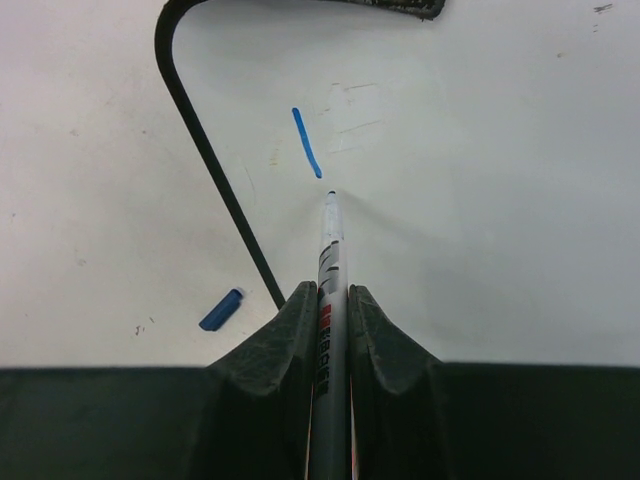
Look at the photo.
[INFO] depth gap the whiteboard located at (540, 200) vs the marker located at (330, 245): 2.4 inches.
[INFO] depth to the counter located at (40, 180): 16.4 inches.
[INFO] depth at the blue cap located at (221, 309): 14.3 inches.
